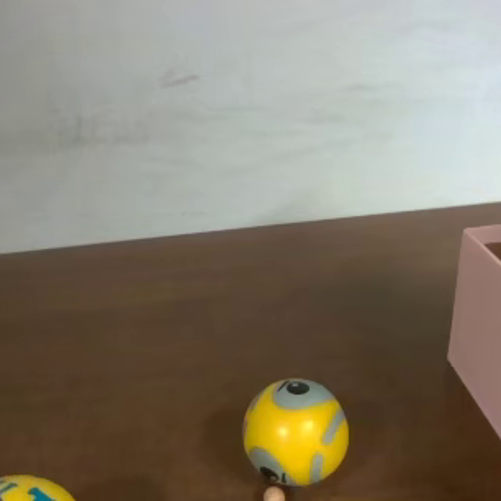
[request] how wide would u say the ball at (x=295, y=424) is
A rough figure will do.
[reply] 2 inches.
